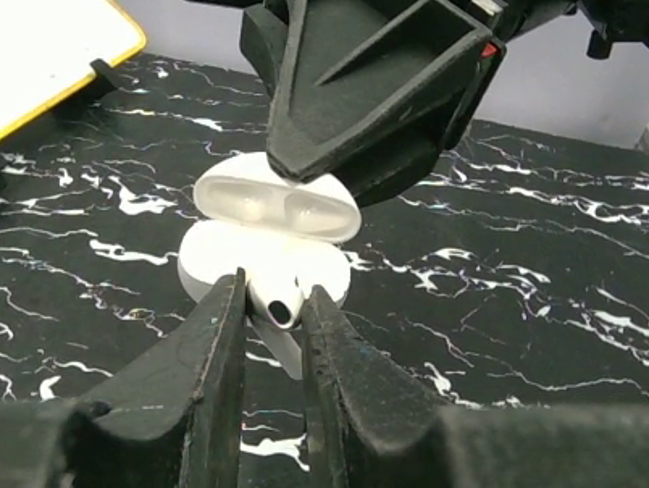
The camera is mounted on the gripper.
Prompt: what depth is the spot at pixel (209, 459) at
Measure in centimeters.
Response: 7.4 cm

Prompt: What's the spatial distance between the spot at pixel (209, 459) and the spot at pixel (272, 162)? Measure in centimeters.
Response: 10.8 cm

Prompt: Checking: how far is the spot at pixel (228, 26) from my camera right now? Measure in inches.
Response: 25.3 in

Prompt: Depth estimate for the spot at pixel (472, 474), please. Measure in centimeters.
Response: 3.3 cm

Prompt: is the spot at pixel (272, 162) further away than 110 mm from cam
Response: yes

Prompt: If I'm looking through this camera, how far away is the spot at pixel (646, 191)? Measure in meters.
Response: 0.555 m

